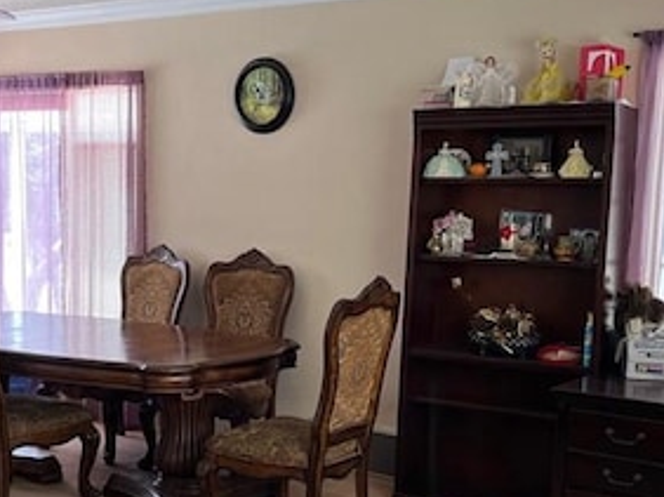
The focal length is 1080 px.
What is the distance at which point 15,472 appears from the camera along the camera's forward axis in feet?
16.6

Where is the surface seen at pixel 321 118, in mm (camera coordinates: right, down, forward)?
(-61, -648, 5546)

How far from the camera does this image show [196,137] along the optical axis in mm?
5966

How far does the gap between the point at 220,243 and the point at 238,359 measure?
1686mm

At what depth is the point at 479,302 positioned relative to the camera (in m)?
5.10

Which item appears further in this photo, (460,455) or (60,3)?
(60,3)

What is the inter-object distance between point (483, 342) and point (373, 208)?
952 millimetres

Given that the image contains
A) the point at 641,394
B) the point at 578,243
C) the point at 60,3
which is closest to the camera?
the point at 641,394

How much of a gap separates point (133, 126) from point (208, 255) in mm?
884

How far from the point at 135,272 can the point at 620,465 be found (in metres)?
2.95

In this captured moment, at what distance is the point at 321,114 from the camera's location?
554cm

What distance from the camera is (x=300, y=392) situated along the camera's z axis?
565 centimetres

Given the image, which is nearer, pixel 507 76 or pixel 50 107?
pixel 507 76

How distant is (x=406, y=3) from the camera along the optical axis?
17.4ft

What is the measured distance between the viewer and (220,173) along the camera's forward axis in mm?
5896

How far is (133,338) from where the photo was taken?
15.7 feet

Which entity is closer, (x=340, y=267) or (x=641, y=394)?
(x=641, y=394)

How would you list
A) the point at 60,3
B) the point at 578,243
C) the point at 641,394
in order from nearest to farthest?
the point at 641,394
the point at 578,243
the point at 60,3

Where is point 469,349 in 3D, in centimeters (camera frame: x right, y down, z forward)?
(62, 46, 493)

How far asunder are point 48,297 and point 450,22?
3.05 m

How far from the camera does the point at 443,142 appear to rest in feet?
16.4

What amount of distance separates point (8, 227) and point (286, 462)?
11.1ft

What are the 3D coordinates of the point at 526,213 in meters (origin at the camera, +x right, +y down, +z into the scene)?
(0.85, -0.15, 4.92)
